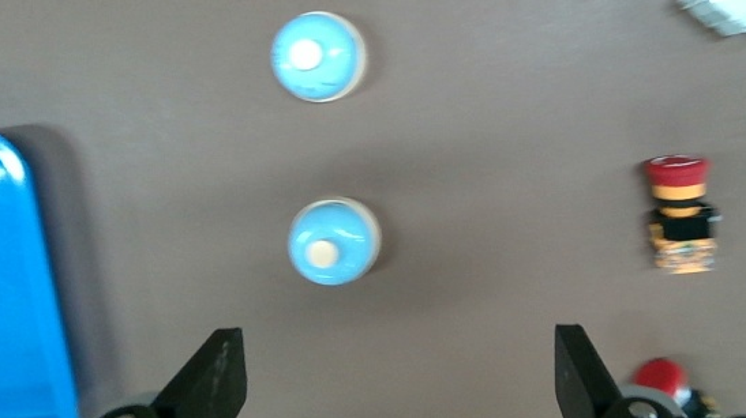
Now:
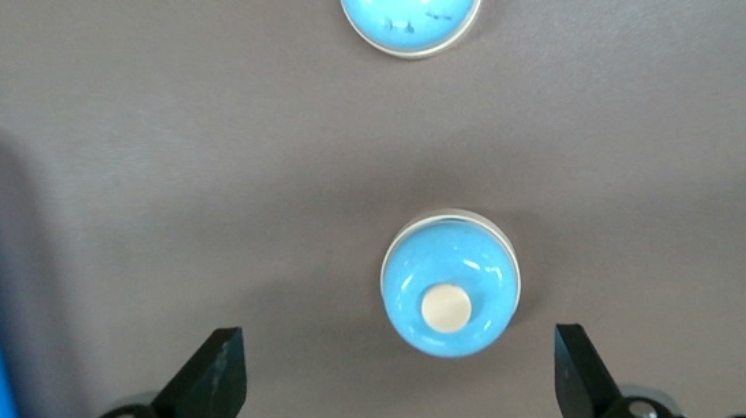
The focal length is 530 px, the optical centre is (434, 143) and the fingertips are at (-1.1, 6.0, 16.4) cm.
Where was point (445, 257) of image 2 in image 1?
[325, 226]
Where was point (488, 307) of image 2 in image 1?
[351, 255]
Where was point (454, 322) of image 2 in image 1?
[328, 262]
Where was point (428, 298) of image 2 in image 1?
[312, 250]
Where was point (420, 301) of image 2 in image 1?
[309, 250]
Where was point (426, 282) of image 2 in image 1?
[311, 241]
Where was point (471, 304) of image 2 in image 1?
[338, 252]
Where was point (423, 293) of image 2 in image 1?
[311, 245]
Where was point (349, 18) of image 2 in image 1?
[277, 79]
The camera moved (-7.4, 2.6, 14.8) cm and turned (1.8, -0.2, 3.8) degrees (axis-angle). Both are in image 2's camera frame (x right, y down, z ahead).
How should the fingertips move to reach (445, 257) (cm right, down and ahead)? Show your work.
In image 1: (325, 226)
Lens distortion: small
With the camera's turn undone = (325, 226) rotated by (-1.8, 0.2, -3.8) degrees = (333, 250)
Shift in x = 333 - 445 = -112 px
Pixels from centre = 333 - 434 = -101 px
Depth = (focal length * move right - pixels from centre * move ahead) / shift = (530 * (-7.4) - (-101) * 14.8) / (-112) = (-3922 - (-1494.8)) / (-112) = -2427.2 / (-112) = 21.7 cm
Right of the camera = (x - centre x) * depth / focal length = (445 - 434) * 21.7 / 530 = 0.5 cm
Down from the camera = (y - centre y) * depth / focal length = (257 - 143) * 21.7 / 530 = 4.7 cm
From the fingertips = (right, down, depth) - fingertips = (0.5, 4.7, 21.7) - (-1.1, 6.0, 16.4) = (1.6, -1.3, 5.3) cm
Between the fingers? no
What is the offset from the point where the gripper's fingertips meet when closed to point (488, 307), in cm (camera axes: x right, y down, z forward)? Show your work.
In image 1: (351, 255)
Lens distortion: small
With the camera's turn undone = (351, 255) rotated by (-1.8, 0.2, -3.8) degrees = (361, 278)
Shift in x = 361 - 488 = -127 px
Pixels from centre = 361 - 434 = -73 px
Depth = (focal length * move right - pixels from centre * move ahead) / shift = (530 * (-7.4) - (-73) * 14.8) / (-127) = (-3922 - (-1080.4)) / (-127) = -2841.6 / (-127) = 22.4 cm
Right of the camera = (x - centre x) * depth / focal length = (488 - 434) * 22.4 / 530 = 2.3 cm
Down from the camera = (y - centre y) * depth / focal length = (307 - 143) * 22.4 / 530 = 6.9 cm
From the fingertips = (right, down, depth) - fingertips = (2.3, 6.9, 22.4) - (-1.1, 6.0, 16.4) = (3.4, 0.9, 6.0) cm
Between the fingers? no
